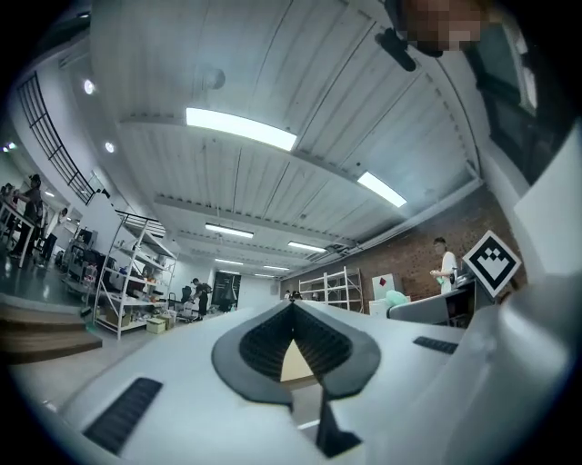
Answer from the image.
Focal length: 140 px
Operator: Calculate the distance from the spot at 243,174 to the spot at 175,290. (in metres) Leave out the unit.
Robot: 5.35
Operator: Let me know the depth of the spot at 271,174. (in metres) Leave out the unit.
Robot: 2.22
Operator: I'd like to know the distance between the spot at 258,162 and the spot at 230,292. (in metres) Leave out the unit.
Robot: 1.86
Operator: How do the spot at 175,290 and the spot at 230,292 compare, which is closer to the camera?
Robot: spot at 230,292
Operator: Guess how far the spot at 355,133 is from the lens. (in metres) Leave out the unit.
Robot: 1.51
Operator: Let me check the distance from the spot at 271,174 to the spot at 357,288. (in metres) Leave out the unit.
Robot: 3.97
